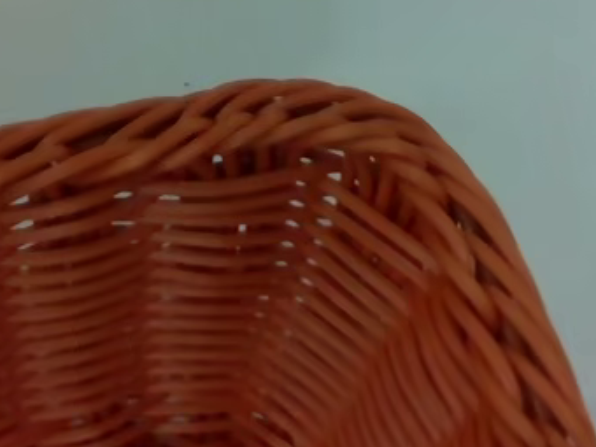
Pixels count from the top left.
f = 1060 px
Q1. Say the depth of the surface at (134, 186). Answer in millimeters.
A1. 183

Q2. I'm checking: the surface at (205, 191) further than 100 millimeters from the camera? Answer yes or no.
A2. Yes

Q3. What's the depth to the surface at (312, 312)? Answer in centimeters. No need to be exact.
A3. 21

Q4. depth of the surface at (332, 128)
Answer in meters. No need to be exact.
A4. 0.19

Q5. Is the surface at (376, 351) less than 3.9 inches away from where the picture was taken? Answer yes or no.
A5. No

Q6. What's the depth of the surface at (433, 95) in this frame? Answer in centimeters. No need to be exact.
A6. 30

